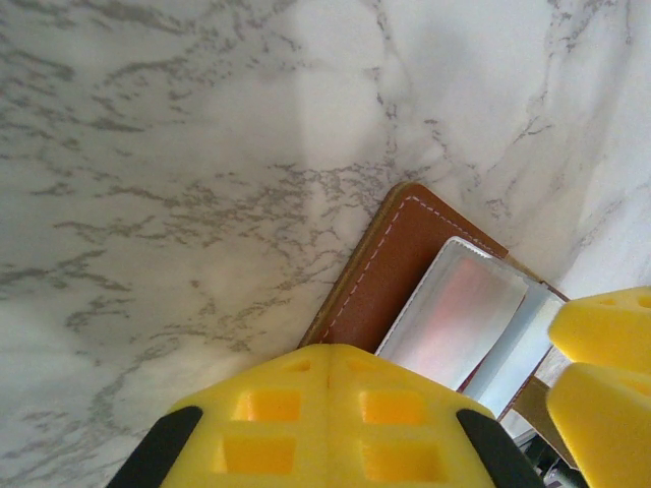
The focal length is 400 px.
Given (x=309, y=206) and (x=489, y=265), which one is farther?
(x=489, y=265)

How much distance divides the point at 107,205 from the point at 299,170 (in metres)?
0.03

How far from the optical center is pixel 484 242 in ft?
0.36

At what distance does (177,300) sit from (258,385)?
0.02m

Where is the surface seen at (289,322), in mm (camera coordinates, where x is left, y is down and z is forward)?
(7, 17, 83)

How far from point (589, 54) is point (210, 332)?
119 mm

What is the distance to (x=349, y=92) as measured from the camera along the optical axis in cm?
6.6

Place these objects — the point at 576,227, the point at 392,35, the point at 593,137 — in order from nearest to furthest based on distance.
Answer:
the point at 392,35, the point at 593,137, the point at 576,227

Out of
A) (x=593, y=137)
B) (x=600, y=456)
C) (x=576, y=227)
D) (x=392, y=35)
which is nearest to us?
(x=392, y=35)

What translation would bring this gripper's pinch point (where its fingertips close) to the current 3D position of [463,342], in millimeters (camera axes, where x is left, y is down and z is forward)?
(-40, -1, 20)

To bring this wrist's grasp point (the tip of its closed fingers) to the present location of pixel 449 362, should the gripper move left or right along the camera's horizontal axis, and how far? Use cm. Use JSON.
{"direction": "right", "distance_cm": 3.6}

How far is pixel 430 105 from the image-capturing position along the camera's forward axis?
3.10 inches

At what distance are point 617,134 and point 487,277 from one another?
88 millimetres

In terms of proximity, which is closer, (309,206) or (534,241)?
(309,206)

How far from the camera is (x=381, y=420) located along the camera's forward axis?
7.2 centimetres

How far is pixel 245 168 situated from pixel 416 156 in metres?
0.04

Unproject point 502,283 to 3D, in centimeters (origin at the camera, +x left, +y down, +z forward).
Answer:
(-5.2, 1.2, 11.5)

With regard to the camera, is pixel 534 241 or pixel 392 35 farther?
pixel 534 241

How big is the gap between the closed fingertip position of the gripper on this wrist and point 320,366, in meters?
0.02

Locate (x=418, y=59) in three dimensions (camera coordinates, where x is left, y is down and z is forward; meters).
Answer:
(-0.017, -0.033, 0.072)

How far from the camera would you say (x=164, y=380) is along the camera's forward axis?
7.0cm

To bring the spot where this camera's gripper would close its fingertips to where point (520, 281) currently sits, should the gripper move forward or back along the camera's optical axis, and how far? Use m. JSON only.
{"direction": "forward", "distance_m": 0.028}

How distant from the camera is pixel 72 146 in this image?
0.152 ft

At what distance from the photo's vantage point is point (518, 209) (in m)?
0.12

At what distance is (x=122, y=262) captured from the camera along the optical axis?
0.184ft

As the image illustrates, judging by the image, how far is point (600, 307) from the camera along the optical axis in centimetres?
12.7

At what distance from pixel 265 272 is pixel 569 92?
98 mm
